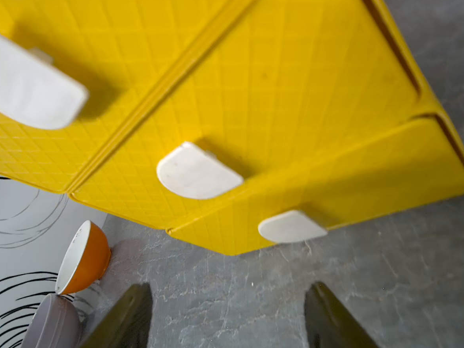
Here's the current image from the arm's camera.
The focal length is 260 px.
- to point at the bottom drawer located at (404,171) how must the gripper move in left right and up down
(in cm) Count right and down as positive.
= 8.2, -2.3
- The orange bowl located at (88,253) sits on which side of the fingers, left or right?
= left
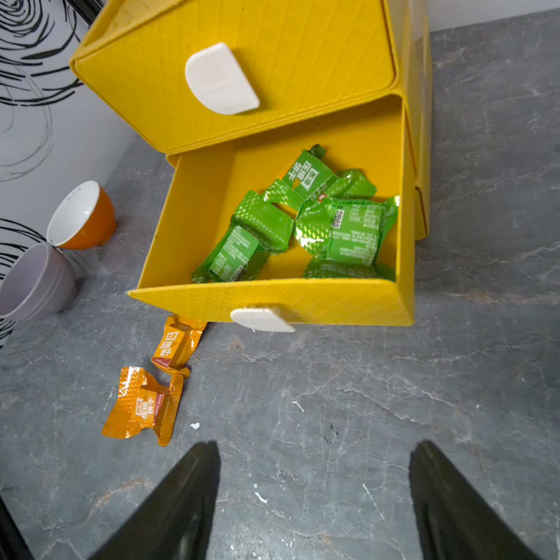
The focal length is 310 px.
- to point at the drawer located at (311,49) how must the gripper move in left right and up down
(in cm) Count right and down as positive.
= -0.3, -11.4
